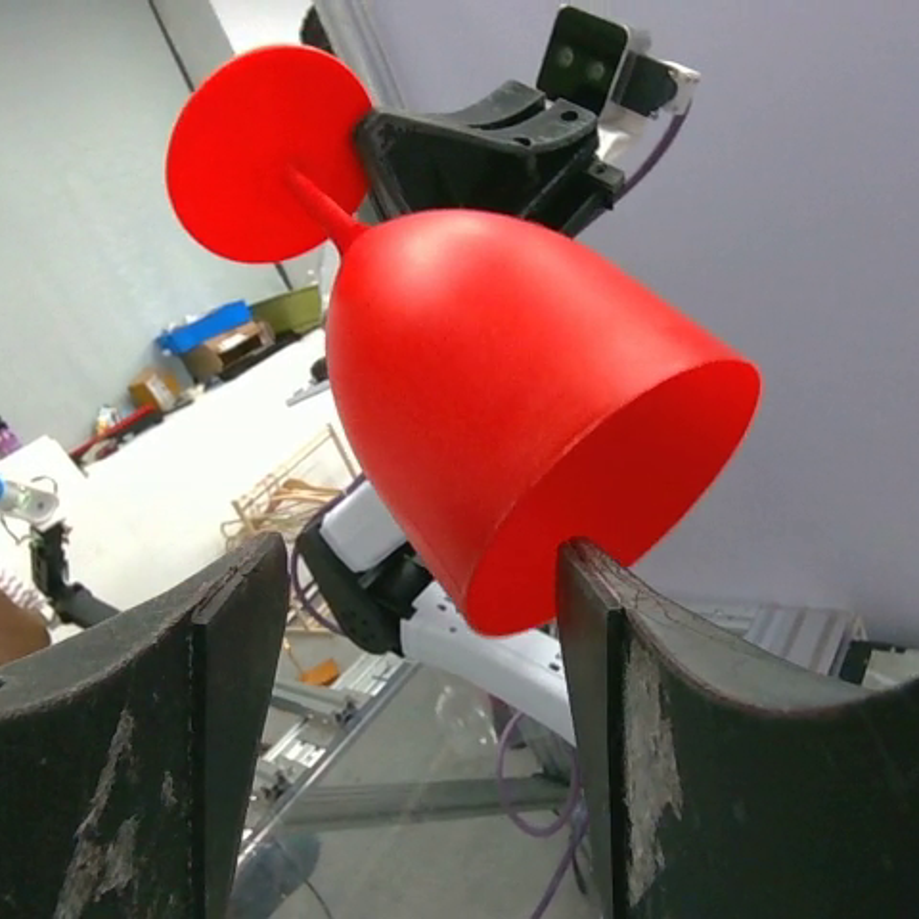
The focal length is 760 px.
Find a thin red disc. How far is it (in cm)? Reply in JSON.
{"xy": [286, 106], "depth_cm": 22.1}
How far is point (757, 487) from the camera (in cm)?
72.4
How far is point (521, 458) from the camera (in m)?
0.13
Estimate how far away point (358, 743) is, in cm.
90.6
